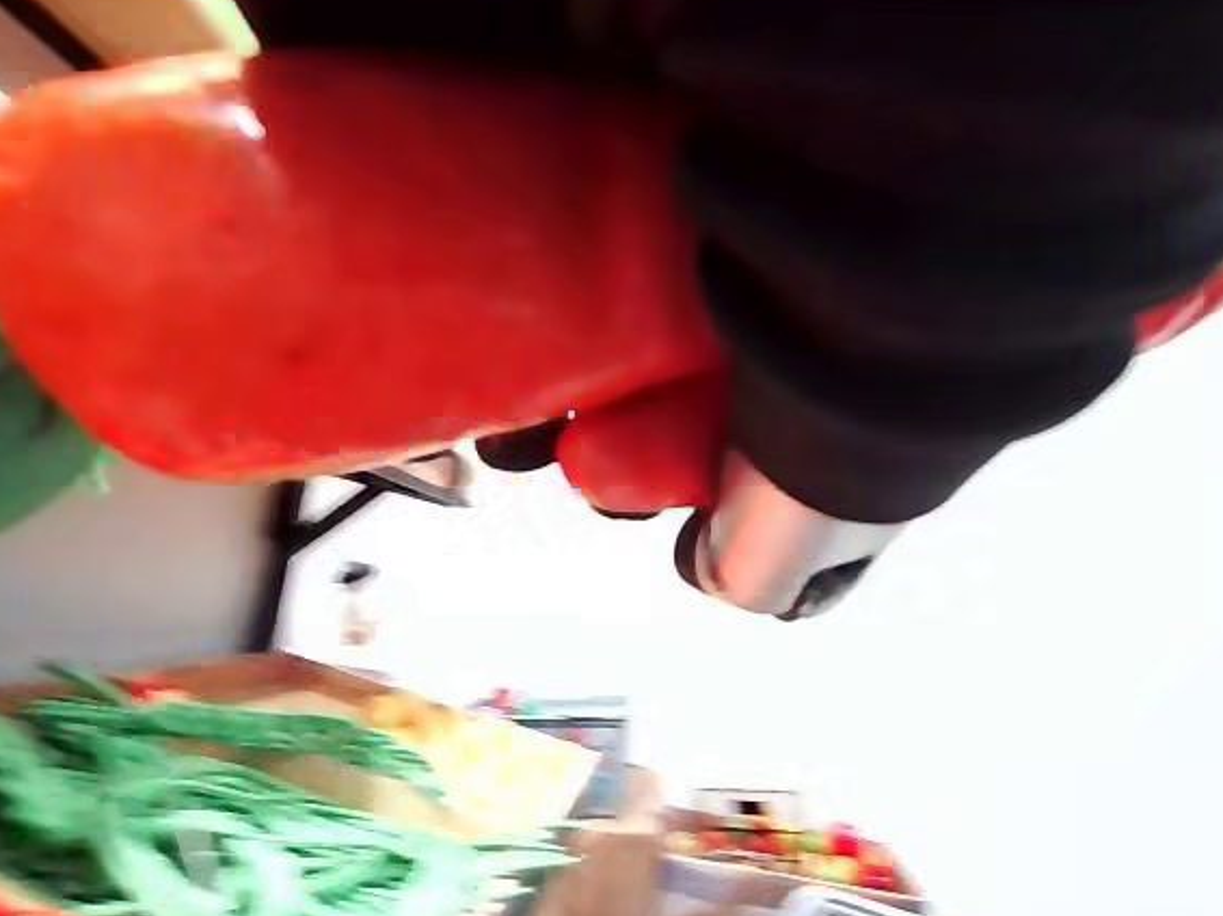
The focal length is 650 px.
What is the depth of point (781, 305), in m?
0.065
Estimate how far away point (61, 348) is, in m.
0.070
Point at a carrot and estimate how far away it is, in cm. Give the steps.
Position in the image: (323, 260)
Opposite edges: (323, 472), (356, 58)
Size in the image = sqrt((356 - 323)**2 + (472 - 58)**2) = 415 px
Actual size ~ 4.8 cm
Distance from the camera = focal length * actual size / size in the image = 650 * 4.8 / 415 = 7.5 cm
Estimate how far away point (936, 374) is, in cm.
6.1
